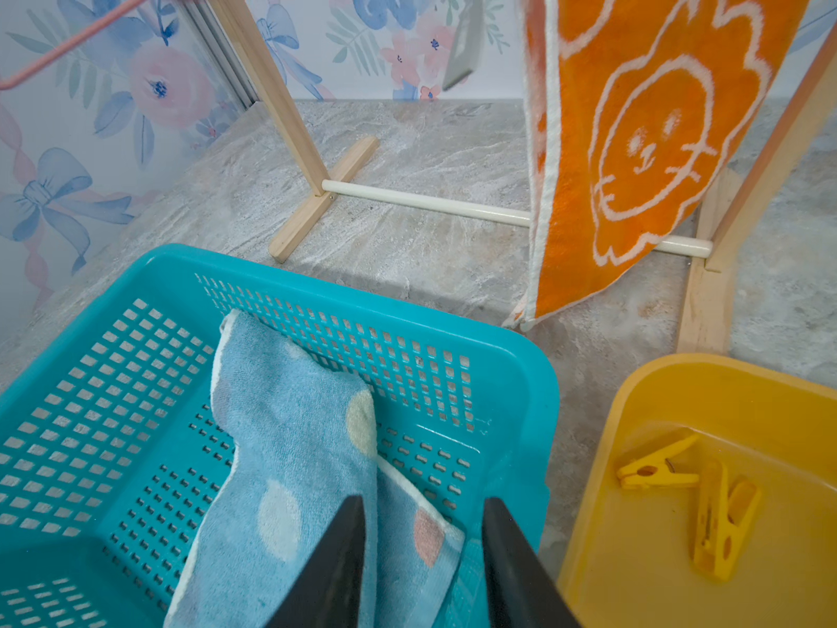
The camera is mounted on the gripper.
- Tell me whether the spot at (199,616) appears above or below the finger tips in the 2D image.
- In the 2D image, the spot at (199,616) is below the finger tips.
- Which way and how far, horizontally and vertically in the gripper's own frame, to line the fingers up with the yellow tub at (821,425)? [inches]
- The alignment correction needed for the yellow tub at (821,425) in the tool frame is 8.1 in to the right and 1.8 in down.
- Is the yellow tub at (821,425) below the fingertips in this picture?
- No.
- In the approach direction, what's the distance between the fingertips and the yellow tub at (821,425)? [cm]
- Ignoring sideways offset, the yellow tub at (821,425) is ahead of the fingertips along the gripper's axis by 8.2 cm.
